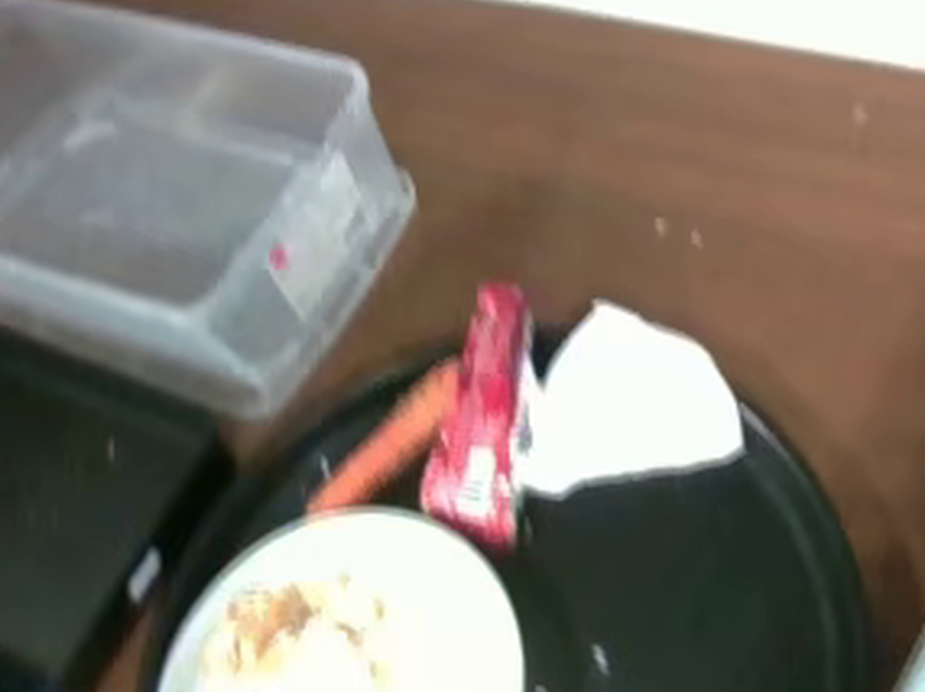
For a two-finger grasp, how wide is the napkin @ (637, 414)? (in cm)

10 cm.

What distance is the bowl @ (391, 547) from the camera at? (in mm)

550 mm.

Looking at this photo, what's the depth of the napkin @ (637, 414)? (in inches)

22 in.

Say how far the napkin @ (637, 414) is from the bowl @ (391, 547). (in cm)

15 cm.

